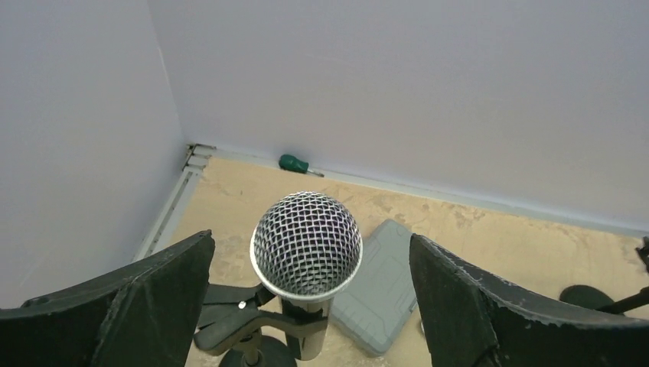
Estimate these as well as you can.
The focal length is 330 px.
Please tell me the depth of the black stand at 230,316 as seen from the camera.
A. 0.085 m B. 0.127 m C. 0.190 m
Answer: C
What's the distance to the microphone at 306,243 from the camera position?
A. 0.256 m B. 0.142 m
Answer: B
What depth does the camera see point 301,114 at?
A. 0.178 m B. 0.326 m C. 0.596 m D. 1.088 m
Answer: C
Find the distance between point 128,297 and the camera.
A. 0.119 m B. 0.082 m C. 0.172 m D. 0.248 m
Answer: B
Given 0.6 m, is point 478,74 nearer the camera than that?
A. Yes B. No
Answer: A
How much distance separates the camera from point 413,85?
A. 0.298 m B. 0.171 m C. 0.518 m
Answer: C
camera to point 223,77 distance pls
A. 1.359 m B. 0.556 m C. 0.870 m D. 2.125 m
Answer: B
